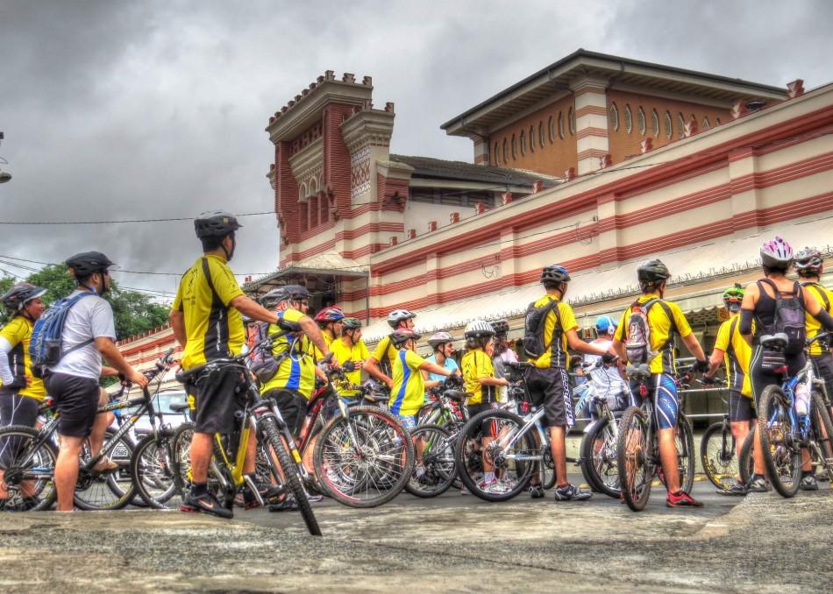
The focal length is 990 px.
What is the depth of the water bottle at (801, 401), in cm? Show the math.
Edges: (803, 383), (802, 416)
Physical size ≈ 23.2 cm
Size in the image = √((803 - 802)² + (416 - 383)²) = 33 px
Distance from the camera = focal length · physical size / size in the image = 990 · 23.2 / 33 = 696.0 cm
